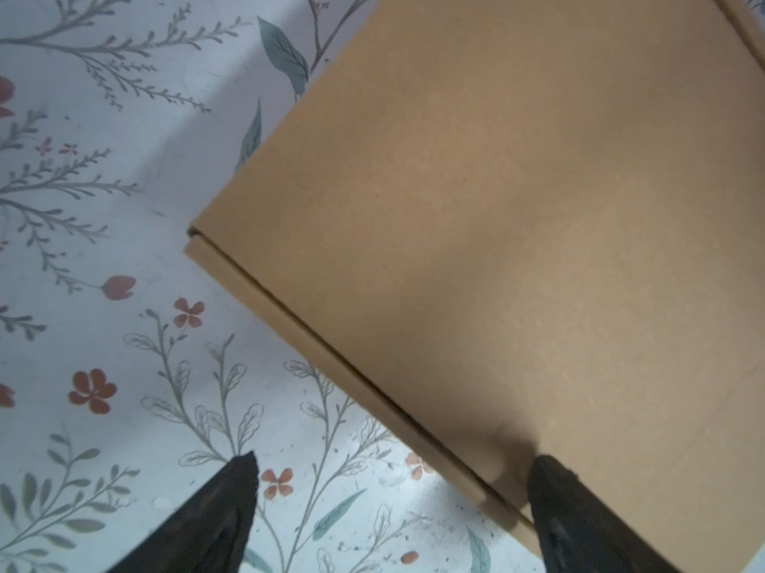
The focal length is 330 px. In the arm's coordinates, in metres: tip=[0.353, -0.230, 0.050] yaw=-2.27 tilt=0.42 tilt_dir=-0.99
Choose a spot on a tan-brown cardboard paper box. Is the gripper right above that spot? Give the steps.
Tan-brown cardboard paper box: at (538, 221)
Where the gripper would land: (397, 471)
Offset right in the image ≈ 0.042 m
Offset up in the image ≈ 0.068 m
Image right, in the arm's axes = (cos(yaw), sin(yaw)) = (cos(-2.27), sin(-2.27)) = (-0.644, -0.765)
Image up, in the arm's axes = (-sin(yaw), cos(yaw)) = (0.765, -0.644)
Move = offset right × image right + offset up × image up = 0.042 × (-0.644, -0.765) + 0.068 × (0.765, -0.644) = (0.025, -0.076) m
Target = tip + move = (0.353, -0.230) + (0.025, -0.076) = (0.378, -0.306) m
Length of the move = √(0.025² + (-0.076)²) = 0.080 m
Lined up (within 0.02 m)? 0.080 ≥ 0.02, so no
